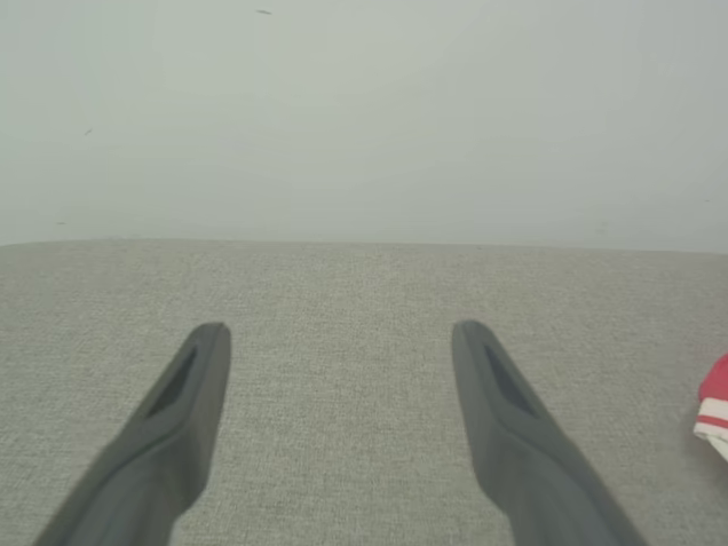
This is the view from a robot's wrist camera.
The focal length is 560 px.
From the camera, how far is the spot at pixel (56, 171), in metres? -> 0.655 metres
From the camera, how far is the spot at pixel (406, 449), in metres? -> 0.252 metres
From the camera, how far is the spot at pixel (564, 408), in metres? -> 0.276 metres
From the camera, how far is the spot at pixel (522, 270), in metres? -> 0.417 metres
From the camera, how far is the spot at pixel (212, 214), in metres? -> 0.671 metres
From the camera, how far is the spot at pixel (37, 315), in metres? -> 0.363 metres
